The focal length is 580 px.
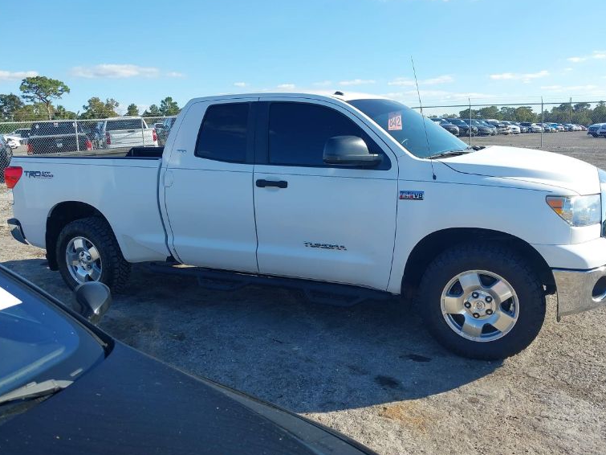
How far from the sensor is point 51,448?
176 cm

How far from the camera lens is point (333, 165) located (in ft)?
15.0

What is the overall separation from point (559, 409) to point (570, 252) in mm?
1032

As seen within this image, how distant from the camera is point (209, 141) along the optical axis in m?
5.19

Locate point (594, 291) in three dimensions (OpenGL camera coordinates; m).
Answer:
(2.03, -0.44, -4.02)

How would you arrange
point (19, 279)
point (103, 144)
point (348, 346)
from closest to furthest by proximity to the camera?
1. point (19, 279)
2. point (348, 346)
3. point (103, 144)

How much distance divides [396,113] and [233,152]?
145cm

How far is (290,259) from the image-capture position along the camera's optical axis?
15.7 feet

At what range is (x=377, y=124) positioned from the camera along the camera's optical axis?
182 inches

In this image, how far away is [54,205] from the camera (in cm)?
593

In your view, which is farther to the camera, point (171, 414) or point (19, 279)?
point (19, 279)

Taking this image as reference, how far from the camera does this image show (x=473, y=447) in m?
3.23

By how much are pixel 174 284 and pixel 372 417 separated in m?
3.49

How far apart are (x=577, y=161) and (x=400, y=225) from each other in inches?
67.7

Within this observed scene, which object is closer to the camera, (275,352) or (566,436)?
(566,436)

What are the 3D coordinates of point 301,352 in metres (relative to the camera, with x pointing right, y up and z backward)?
(-0.01, -0.97, -4.54)

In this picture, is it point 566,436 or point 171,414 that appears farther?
point 566,436

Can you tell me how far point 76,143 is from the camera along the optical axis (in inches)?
716

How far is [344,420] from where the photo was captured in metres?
3.56

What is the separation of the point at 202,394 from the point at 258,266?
284 centimetres

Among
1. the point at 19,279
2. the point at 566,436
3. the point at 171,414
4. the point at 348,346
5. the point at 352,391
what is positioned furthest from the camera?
the point at 348,346

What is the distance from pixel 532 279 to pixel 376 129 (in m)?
1.61

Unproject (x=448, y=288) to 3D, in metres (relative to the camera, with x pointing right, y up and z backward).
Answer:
(1.07, -0.44, -4.26)
